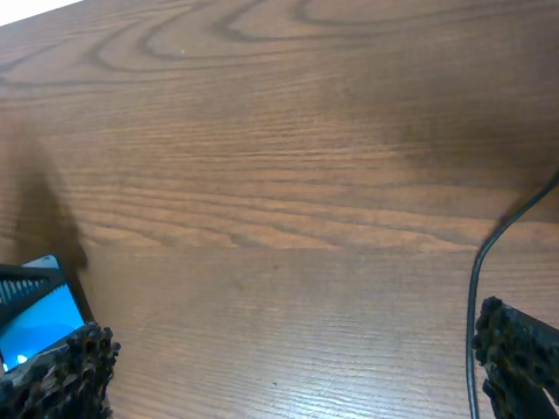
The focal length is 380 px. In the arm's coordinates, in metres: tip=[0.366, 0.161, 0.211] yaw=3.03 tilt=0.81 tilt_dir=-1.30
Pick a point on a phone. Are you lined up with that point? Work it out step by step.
Phone: pixel (50, 320)
Going straight down, the gripper lands at: (381, 334)
Gap right in the picture ≈ -0.316 m
Gap up in the picture ≈ 0.009 m
Picture right, in the arm's axes = (cos(yaw), sin(yaw)) = (cos(3.03), sin(3.03)) = (-0.994, 0.111)
Picture up, in the arm's axes = (-sin(yaw), cos(yaw)) = (-0.111, -0.994)
Move = gap right · picture right + gap up · picture up = -0.316 · (-0.994, 0.111) + 0.009 · (-0.111, -0.994) = (0.313, -0.044) m
Goal = tip + move = (0.366, 0.161) + (0.313, -0.044) = (0.679, 0.117) m
Length of the move = √(0.313² + (-0.044)²) = 0.316 m
Lined up (within 0.02 m)? 0.316 ≥ 0.02, so no
